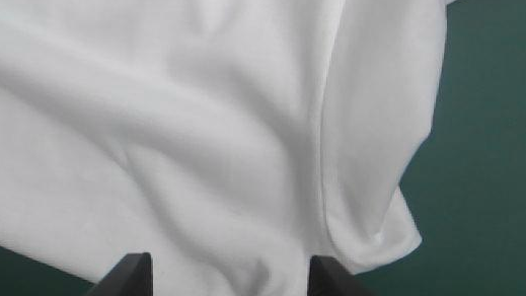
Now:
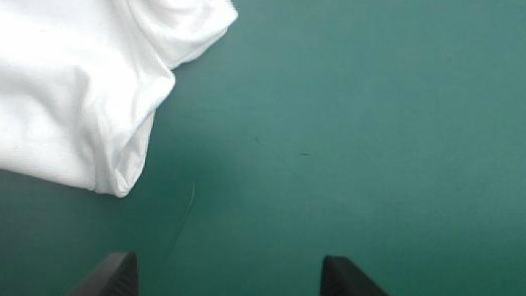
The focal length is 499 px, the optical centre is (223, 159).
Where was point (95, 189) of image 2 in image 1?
out of view
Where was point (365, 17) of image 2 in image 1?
out of view
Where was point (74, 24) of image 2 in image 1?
[262, 213]
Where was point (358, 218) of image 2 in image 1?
out of view
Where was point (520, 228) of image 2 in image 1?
out of view
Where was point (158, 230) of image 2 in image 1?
out of view
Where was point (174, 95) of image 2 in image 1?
hidden
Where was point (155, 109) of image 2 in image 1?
out of view
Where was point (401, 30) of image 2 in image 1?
out of view
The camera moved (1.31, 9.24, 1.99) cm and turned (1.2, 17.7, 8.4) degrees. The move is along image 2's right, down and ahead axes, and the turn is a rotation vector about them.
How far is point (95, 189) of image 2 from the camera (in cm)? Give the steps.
In image 1: out of view, so can't triangulate
Depth ≈ 22.1 cm
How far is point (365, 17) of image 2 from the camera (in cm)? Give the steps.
In image 1: out of view, so can't triangulate
Depth ≈ 24.1 cm
